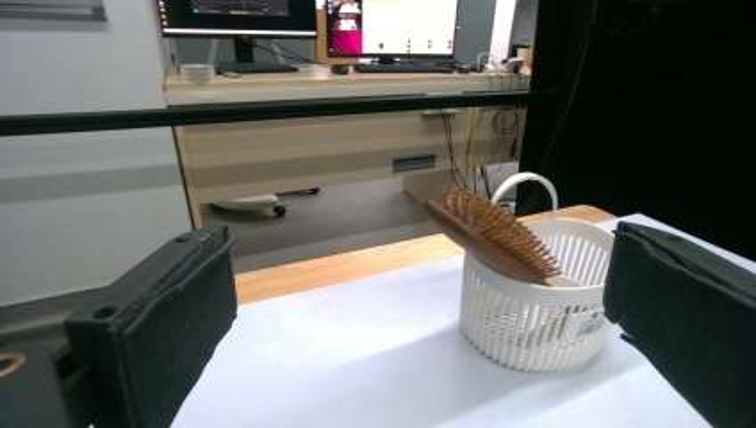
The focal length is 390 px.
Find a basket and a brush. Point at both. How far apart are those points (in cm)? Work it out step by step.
Basket: pixel (537, 325), depth ≈ 32.7 cm
Brush: pixel (482, 227), depth ≈ 28.9 cm
Difference in the image plane ≈ 10.2 cm
Depth difference = 32.7 − 28.9 = 3.8 cm
Straight-line distance = √(difference in the image plane² + depth difference²) = √(10.2² + 3.8²) = 10.9 cm
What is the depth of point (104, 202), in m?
1.24
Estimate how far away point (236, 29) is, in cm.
155.0
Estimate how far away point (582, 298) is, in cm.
31.3
